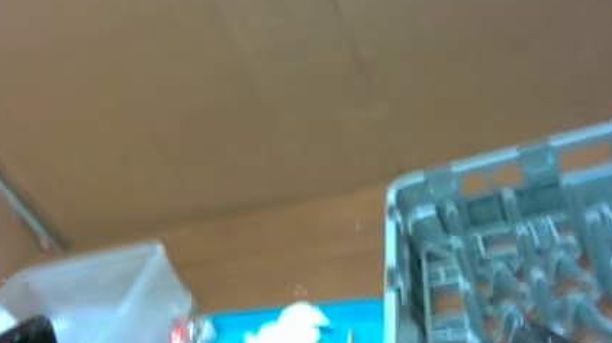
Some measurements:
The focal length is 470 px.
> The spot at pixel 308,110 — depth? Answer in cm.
Around 68.7 cm.
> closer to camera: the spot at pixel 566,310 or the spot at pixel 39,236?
The spot at pixel 566,310.
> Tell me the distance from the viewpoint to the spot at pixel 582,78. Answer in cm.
Around 58.0 cm.
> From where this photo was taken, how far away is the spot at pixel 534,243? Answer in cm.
Around 46.9 cm.
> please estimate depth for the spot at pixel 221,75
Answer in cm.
Around 68.7 cm.
